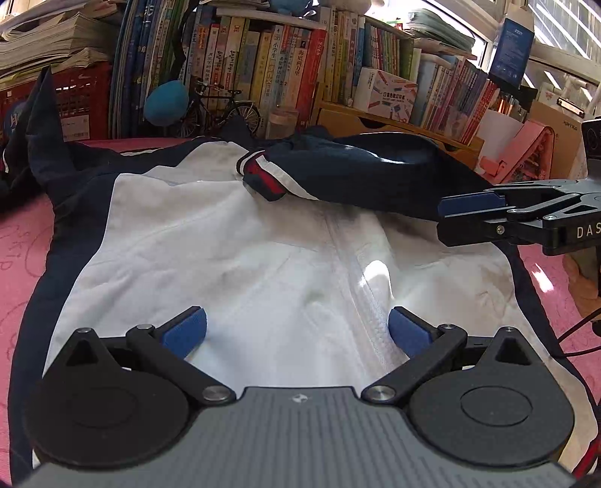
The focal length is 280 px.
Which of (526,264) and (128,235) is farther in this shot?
(526,264)

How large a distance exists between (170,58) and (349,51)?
0.351 metres

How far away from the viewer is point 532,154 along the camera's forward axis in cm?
46.4

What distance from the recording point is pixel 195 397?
57 mm

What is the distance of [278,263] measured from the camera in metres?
0.193

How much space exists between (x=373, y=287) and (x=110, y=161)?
0.293 m

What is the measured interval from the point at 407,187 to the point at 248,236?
0.447 ft

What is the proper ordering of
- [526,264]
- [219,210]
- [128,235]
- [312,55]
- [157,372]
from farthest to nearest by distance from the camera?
1. [312,55]
2. [526,264]
3. [219,210]
4. [128,235]
5. [157,372]

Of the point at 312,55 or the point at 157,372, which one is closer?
the point at 157,372

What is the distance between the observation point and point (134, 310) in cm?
13.0

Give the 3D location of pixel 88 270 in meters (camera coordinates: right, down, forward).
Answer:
(-0.132, 0.017, 0.137)

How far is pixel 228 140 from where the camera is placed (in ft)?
1.196

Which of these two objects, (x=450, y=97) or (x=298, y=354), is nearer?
(x=298, y=354)

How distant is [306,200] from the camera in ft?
0.839

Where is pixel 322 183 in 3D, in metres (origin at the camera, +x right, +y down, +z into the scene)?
(0.018, -0.049, 0.225)

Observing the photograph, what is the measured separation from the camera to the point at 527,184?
0.170m

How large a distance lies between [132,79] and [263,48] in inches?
9.34

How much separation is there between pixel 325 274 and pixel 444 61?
60.8 centimetres

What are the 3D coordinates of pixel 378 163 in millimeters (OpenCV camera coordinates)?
(63, -65, 214)

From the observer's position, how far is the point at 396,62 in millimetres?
512

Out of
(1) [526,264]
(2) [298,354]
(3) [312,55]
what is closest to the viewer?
(2) [298,354]

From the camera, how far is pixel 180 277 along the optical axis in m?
0.159

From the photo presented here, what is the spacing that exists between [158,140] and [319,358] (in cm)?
40.5
